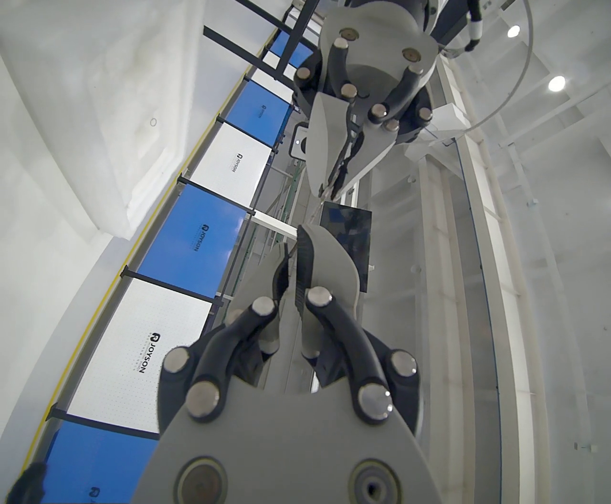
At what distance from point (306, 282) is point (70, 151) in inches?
9.19

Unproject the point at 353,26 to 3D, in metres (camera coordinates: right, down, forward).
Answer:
(0.036, -0.134, 0.132)

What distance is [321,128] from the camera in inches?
4.96

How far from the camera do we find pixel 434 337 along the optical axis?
3118 mm

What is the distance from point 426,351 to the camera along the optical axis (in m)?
3.213

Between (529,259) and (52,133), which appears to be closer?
(52,133)

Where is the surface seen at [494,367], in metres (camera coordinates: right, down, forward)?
(2.670, 1.644, 2.841)

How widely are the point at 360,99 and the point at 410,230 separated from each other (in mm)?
4748

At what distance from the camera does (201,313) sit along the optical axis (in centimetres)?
268.6

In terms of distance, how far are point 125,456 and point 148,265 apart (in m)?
1.862

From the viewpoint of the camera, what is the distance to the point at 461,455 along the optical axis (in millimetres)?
2717

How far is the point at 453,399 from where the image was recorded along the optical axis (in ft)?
9.592

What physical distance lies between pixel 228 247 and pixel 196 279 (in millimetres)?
564

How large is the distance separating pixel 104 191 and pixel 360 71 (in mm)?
264

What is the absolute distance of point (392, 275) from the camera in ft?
14.535

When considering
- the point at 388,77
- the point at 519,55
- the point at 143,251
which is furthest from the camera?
the point at 519,55

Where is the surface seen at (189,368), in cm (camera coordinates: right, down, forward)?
(-3.2, 3.8, 6.8)

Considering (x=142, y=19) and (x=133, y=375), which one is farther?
(x=133, y=375)

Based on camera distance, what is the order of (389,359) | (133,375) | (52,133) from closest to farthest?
(389,359) < (52,133) < (133,375)

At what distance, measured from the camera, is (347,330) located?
0.240 feet

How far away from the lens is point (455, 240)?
12.354 ft

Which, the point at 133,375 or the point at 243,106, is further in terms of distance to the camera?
the point at 243,106

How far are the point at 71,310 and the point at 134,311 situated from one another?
78.9 centimetres
